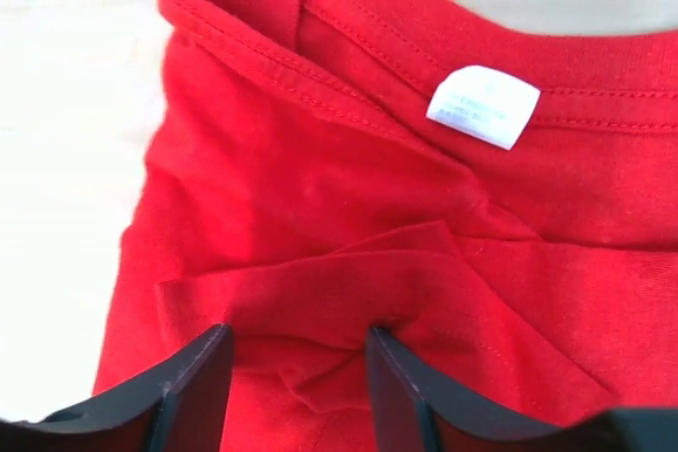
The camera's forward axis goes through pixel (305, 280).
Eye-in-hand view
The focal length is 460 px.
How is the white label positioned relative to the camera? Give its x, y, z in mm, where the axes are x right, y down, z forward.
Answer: [49, -50, 127]
